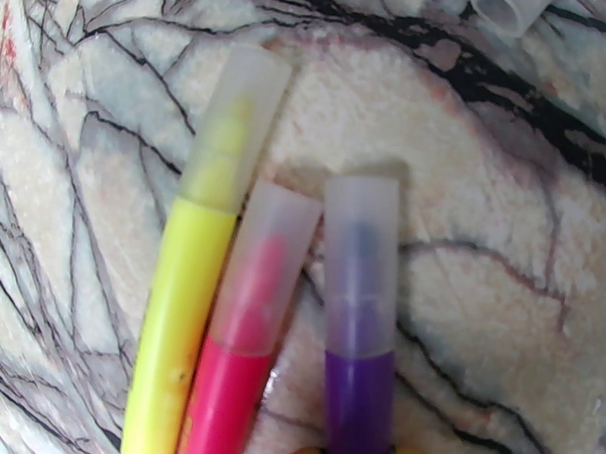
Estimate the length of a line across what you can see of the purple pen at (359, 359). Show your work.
True size ≈ 1.4 cm
Endpoints: (326, 359), (393, 359)
Size in pixels = 393 − 326 = 67 px
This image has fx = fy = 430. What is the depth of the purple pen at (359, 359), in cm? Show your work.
Distance from the camera = focal length × true size ÷ size in pixels = 430 × 1.4 ÷ 67 = 9.0 cm
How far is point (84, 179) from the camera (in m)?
0.098
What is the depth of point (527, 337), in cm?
9.2
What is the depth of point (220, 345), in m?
0.083
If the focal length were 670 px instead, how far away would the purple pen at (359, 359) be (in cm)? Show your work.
Distance from the camera = focal length × true size ÷ size in pixels = 670 × 1.4 ÷ 67 = 14.0 cm
